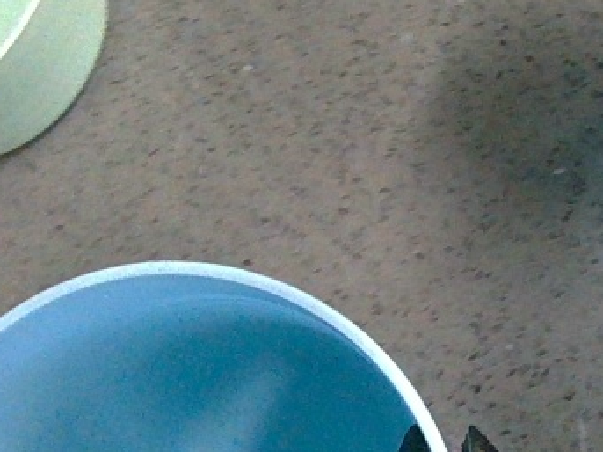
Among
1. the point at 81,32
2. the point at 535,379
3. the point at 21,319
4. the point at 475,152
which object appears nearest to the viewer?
the point at 21,319

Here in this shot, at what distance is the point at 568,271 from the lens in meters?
0.19

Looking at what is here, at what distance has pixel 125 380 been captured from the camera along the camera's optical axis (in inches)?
5.02

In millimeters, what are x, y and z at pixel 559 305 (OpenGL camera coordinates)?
(71, -22, -187)

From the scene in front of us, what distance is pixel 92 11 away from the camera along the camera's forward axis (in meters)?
0.24

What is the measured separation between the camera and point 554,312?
0.612 feet

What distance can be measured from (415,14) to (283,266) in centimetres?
9.1

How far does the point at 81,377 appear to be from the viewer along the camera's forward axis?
0.12 meters

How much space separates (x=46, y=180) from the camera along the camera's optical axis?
253mm

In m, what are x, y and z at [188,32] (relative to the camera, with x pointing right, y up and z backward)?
(-0.038, 0.066, -0.252)

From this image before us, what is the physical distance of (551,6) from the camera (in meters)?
0.21

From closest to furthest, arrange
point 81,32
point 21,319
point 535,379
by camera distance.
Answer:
point 21,319
point 535,379
point 81,32

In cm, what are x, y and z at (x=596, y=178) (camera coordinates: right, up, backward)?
(8.4, 1.4, -19.4)

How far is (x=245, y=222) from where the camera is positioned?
0.733 feet

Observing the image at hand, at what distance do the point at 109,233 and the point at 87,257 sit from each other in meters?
0.01

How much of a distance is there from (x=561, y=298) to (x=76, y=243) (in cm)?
15.6

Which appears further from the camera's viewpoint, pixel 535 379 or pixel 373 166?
pixel 373 166

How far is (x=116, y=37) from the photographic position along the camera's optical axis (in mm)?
261

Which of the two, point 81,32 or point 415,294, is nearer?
point 415,294

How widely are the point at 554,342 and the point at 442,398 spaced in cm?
3.4

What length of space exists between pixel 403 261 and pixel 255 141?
2.51 inches

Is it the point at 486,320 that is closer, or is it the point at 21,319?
the point at 21,319

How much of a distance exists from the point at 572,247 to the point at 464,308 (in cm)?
3.5
